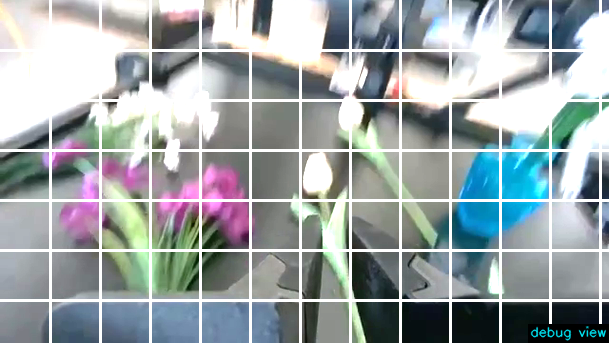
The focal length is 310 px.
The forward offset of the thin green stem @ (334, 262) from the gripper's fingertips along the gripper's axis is 16.9 cm.
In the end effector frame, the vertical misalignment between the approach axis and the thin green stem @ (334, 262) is 13.7 cm down.
